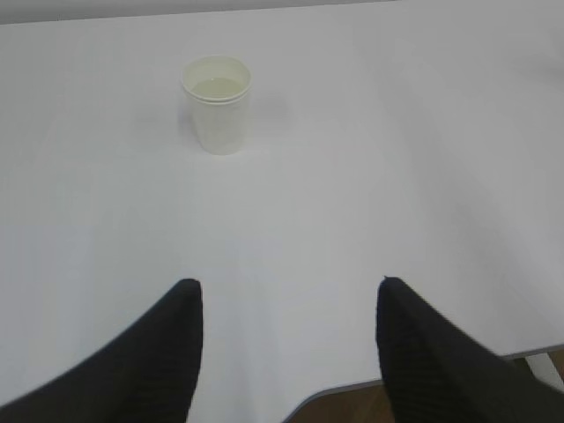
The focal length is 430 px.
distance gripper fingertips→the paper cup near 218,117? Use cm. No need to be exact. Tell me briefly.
Close to 33 cm.

